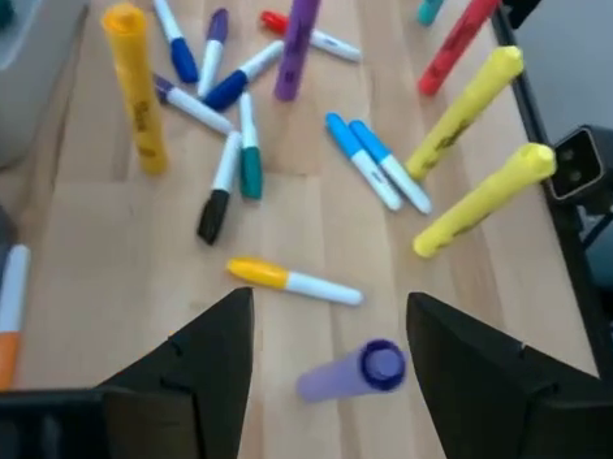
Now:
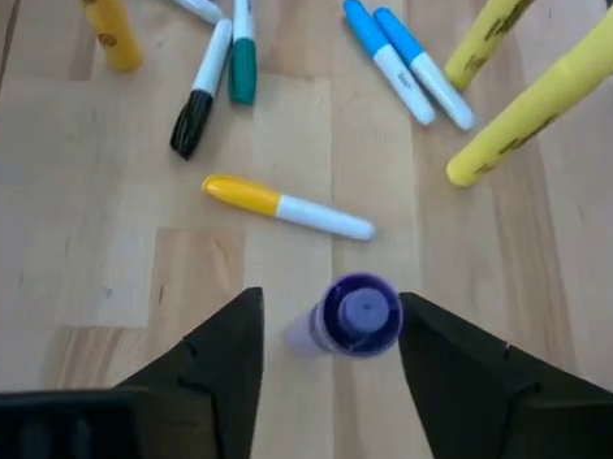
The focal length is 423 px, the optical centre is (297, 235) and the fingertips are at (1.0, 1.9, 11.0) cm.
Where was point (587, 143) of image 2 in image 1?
[516, 220]
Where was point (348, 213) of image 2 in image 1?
[341, 284]
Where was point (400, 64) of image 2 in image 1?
[372, 164]
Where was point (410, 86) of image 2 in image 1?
[381, 181]
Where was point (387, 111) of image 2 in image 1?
[364, 200]
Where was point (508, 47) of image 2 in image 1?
[451, 147]
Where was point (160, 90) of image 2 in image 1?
[185, 188]
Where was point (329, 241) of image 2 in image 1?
[327, 307]
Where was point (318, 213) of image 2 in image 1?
[318, 286]
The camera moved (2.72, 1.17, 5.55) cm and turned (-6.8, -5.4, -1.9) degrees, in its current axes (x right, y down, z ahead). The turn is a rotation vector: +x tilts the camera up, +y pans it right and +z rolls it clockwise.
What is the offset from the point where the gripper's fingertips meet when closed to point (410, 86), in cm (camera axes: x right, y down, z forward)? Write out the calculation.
In image 1: (381, 181)
Lens distortion: small
Corrected for the turn = (381, 181) rotated by (6.8, 5.4, 1.9) degrees = (429, 131)
Parallax in y = 131 − 86 = 45 px
Pixels from centre = 131 − 235 = -104 px
Depth = (focal length × move down − pixels from centre × move ahead) / parallax = (423 × 1.17 − (-104) × 5.55) / 45 = (494.91 − (-577.2)) / 45 = 1072.11 / 45 = 23.8 cm
Right of the camera = (x − centre x) × depth / focal length = (410 − 297) × 23.8 / 423 = 6.4 cm
Down from the camera = (y − centre y) × depth / focal length = (86 − 235) × 23.8 / 423 = -8.4 cm
From the fingertips = (right, down, depth) − fingertips = (6.4, -8.4, 23.8) − (1.0, 1.9, 11.0) = (5.4, -10.3, 12.8) cm
If I closed now, would that point be between the fingertips? no
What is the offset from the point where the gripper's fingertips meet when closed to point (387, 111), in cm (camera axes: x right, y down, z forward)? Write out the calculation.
In image 1: (364, 200)
Lens distortion: small
Corrected for the turn = (364, 200) rotated by (6.8, 5.4, 1.9) degrees = (409, 150)
Parallax in y = 150 − 111 = 39 px
Pixels from centre = 150 − 235 = -85 px
Depth = (focal length × move down − pixels from centre × move ahead) / parallax = (423 × 1.17 − (-85) × 5.55) / 39 = (494.91 − (-471.75)) / 39 = 966.66 / 39 = 24.8 cm
Right of the camera = (x − centre x) × depth / focal length = (387 − 297) × 24.8 / 423 = 5.3 cm
Down from the camera = (y − centre y) × depth / focal length = (111 − 235) × 24.8 / 423 = -7.3 cm
From the fingertips = (right, down, depth) − fingertips = (5.3, -7.3, 24.8) − (1.0, 1.9, 11.0) = (4.3, -9.2, 13.8) cm
If I closed now, would that point be between the fingertips? no
